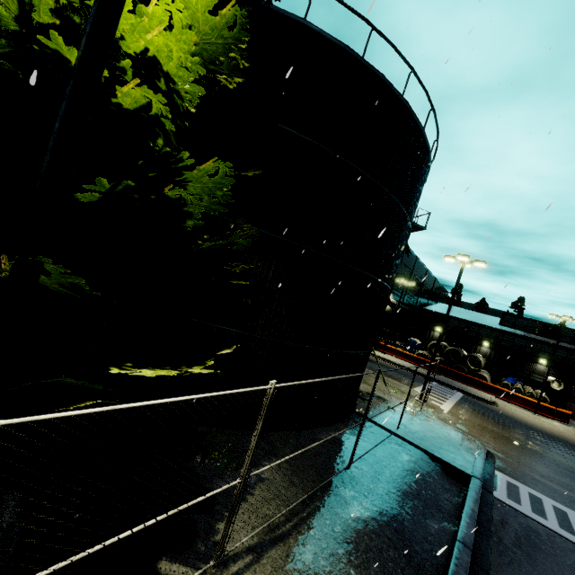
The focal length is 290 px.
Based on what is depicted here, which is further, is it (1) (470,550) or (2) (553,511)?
(2) (553,511)

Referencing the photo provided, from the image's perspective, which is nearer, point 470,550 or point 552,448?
point 470,550

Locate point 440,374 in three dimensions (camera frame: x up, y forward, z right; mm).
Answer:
(-10197, 33812, 18016)

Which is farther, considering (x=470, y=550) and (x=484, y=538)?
(x=484, y=538)

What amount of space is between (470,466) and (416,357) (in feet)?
85.5

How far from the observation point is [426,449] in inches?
453

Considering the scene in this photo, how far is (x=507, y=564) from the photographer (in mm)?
6973

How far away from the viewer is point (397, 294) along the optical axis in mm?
42438

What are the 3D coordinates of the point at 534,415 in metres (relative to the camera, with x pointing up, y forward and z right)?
(-12.29, 27.59, 23.67)

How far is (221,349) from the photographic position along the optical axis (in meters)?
4.89

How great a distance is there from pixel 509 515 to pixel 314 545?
7.77 meters

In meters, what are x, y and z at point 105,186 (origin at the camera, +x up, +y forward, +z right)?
(1.06, 3.00, -1.90)

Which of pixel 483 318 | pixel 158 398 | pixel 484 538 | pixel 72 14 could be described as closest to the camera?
pixel 72 14

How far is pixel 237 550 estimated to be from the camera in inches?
200

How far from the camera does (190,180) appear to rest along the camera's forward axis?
4.10 meters

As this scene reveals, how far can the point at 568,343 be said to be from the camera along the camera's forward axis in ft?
120

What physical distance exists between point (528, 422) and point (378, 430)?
68.5 ft

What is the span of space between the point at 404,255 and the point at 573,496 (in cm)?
3184

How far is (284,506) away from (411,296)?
46.6m

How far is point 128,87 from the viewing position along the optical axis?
3035 millimetres

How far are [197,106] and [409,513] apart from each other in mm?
11027

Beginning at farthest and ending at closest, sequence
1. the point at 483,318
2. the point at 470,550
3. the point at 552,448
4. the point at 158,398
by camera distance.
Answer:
the point at 483,318 → the point at 552,448 → the point at 470,550 → the point at 158,398

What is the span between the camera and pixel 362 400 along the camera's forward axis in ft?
51.5
